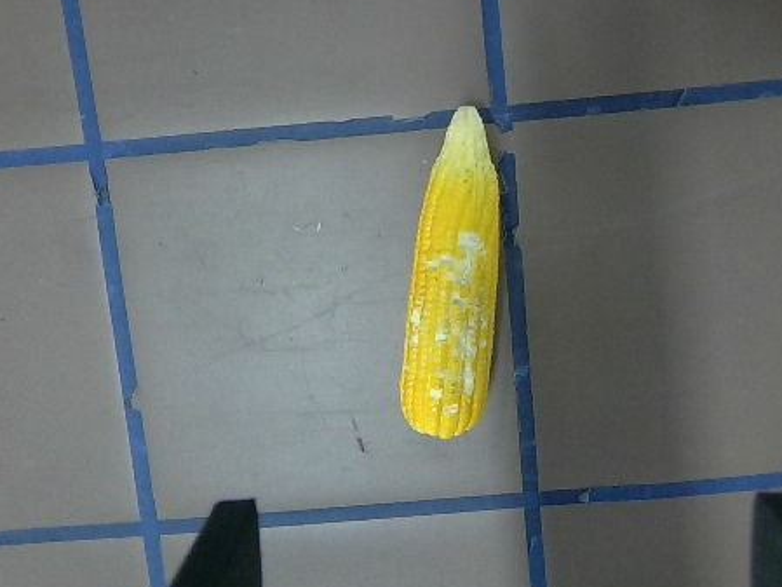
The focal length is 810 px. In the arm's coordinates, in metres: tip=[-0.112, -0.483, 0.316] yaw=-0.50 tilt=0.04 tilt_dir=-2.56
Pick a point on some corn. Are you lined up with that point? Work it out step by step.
Corn: at (450, 328)
Where the gripper would land: (470, 255)
Offset right in the image ≈ -0.011 m
Offset up in the image ≈ -0.040 m
Image right, in the arm's axes = (cos(yaw), sin(yaw)) = (cos(-0.50), sin(-0.50)) = (0.878, -0.479)
Image up, in the arm's axes = (-sin(yaw), cos(yaw)) = (0.479, 0.878)
Move = offset right × image right + offset up × image up = -0.011 × (0.878, -0.479) + (-0.040) × (0.479, 0.878) = (-0.029, -0.030) m
Target = tip + move = (-0.112, -0.483) + (-0.029, -0.030) = (-0.141, -0.513) m
Distance to move = √((-0.029)² + (-0.030)²) = 0.042 m
Lined up (within 0.02 m)? 0.042 ≥ 0.02, so no
